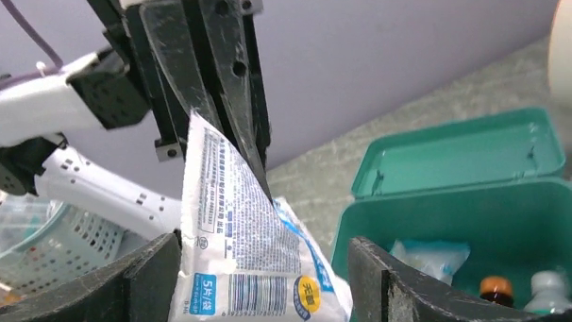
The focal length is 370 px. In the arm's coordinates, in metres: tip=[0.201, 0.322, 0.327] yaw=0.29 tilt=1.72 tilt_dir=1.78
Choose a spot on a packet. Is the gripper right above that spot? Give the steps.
Packet: at (251, 256)
Going straight down, the gripper lands at: (294, 271)
Error right in the image ≈ -0.011 m
Error up in the image ≈ 0.000 m
Image right, in the arm's axes = (cos(yaw), sin(yaw)) = (cos(0.29), sin(0.29)) = (0.958, 0.286)
Image up, in the arm's axes = (-sin(yaw), cos(yaw)) = (-0.286, 0.958)
Move = error right · image right + error up · image up = -0.011 · (0.958, 0.286) + 0.000 · (-0.286, 0.958) = (-0.011, -0.003) m
Target = tip + move = (0.201, 0.322) + (-0.011, -0.003) = (0.190, 0.319) m
Length of the move = √((-0.011)² + (-0.003)²) = 0.011 m
Lined up (within 0.02 m)? 0.011 < 0.02, so yes
